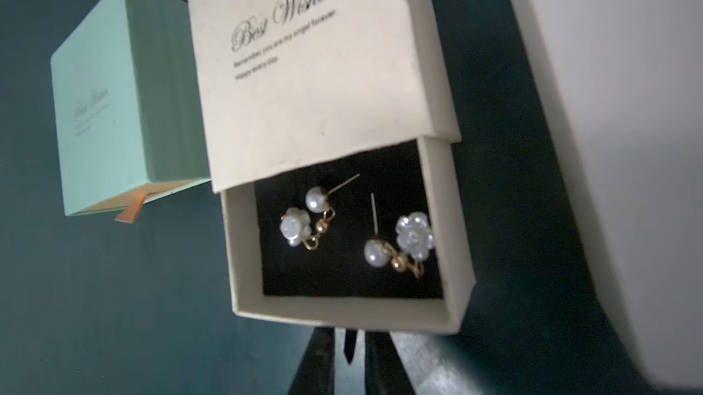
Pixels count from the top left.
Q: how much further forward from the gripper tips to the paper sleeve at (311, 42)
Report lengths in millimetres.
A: The paper sleeve at (311, 42) is 31 millimeters ahead.
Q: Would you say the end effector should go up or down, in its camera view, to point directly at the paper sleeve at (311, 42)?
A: Up in the wrist-cam view.
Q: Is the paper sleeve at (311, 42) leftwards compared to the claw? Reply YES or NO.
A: YES
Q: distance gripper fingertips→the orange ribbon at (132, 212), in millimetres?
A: That's about 138 millimeters.
